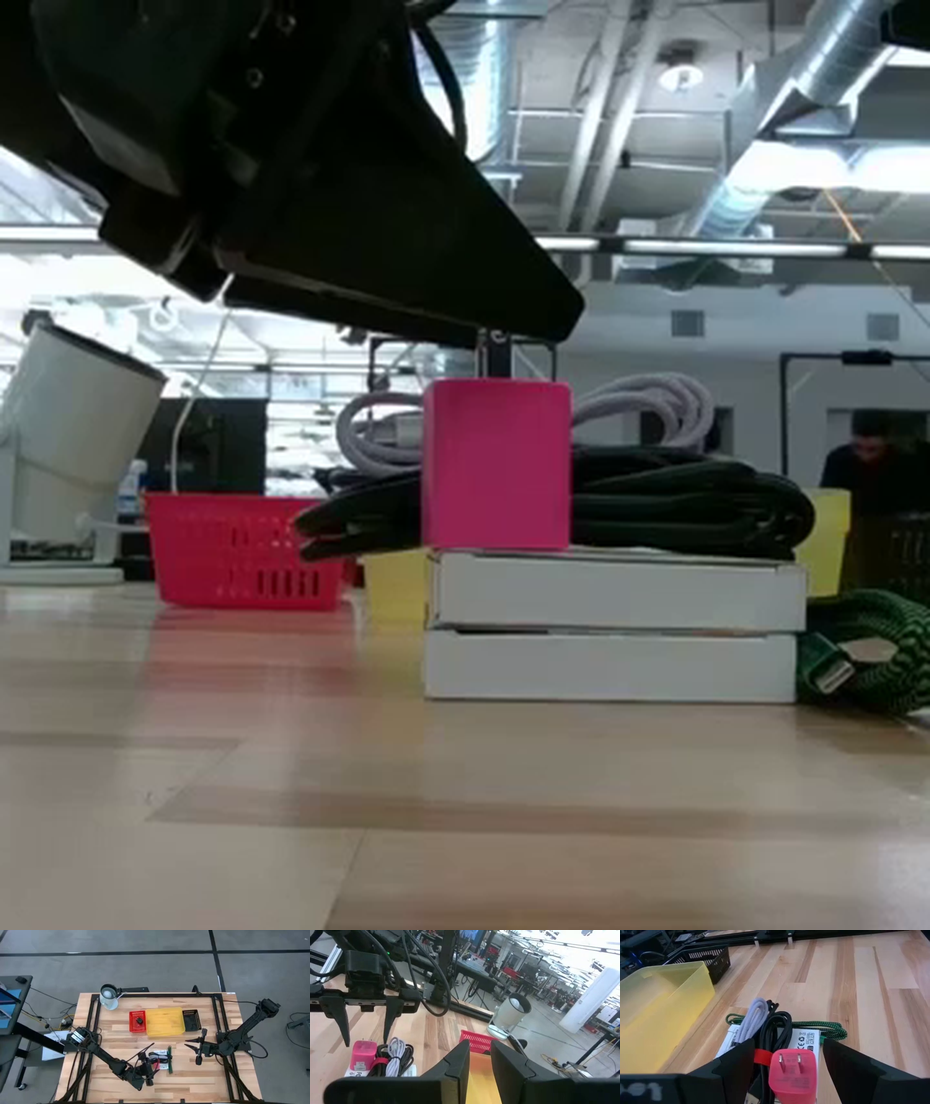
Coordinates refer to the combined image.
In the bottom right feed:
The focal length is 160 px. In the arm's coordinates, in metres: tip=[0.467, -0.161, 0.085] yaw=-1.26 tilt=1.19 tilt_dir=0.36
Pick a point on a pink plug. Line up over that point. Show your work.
Pink plug: pixel (792, 1071)
Where the gripper would land: (792, 1057)
Gap right in the image: about -0.001 m
Gap up in the image: about -0.011 m
Image right, in the arm's axes = (cos(yaw), sin(yaw)) = (cos(-1.26), sin(-1.26)) = (0.306, -0.952)
Image up, in the arm's axes = (-sin(yaw), cos(yaw)) = (0.952, 0.306)
Move = gap right * image right + gap up * image up = -0.001 * (0.306, -0.952) + (-0.011) * (0.952, 0.306) = (-0.011, -0.002) m
Goal = tip + move = (0.467, -0.161) + (-0.011, -0.002) = (0.456, -0.163) m
Length of the move = sqrt((-0.011)^2 + (-0.002)^2) = 0.011 m
Lined up already (within 0.02 m)? 0.011 < 0.02, so yes
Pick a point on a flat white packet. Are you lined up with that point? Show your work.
Flat white packet: pixel (805, 1039)
Where the gripper would land: (792, 1057)
Gap right in the image: about 0.016 m
Gap up in the image: about 0.047 m
Image right, in the arm's axes = (cos(yaw), sin(yaw)) = (cos(-1.26), sin(-1.26)) = (0.306, -0.952)
Image up, in the arm's axes = (-sin(yaw), cos(yaw)) = (0.952, 0.306)
Move = gap right * image right + gap up * image up = 0.016 * (0.306, -0.952) + 0.047 * (0.952, 0.306) = (0.050, -0.001) m
Goal = tip + move = (0.467, -0.161) + (0.050, -0.001) = (0.517, -0.162) m
Length of the move = sqrt(0.050^2 + (-0.001)^2) = 0.050 m
Lined up (within 0.02 m)? 0.050 >= 0.02, so no
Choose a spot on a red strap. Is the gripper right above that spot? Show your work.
Red strap: pixel (762, 1056)
Where the gripper would land: (792, 1057)
Gap right in the image: about -0.027 m
Gap up in the image: about 0.012 m
Image right, in the arm's axes = (cos(yaw), sin(yaw)) = (cos(-1.26), sin(-1.26)) = (0.306, -0.952)
Image up, in the arm's axes = (-sin(yaw), cos(yaw)) = (0.952, 0.306)
Move = gap right * image right + gap up * image up = -0.027 * (0.306, -0.952) + 0.012 * (0.952, 0.306) = (0.003, 0.029) m
Goal = tip + move = (0.467, -0.161) + (0.003, 0.029) = (0.470, -0.132) m
Length of the move = sqrt(0.003^2 + 0.029^2) = 0.029 m
Lined up (within 0.02 m)? 0.029 >= 0.02, so no
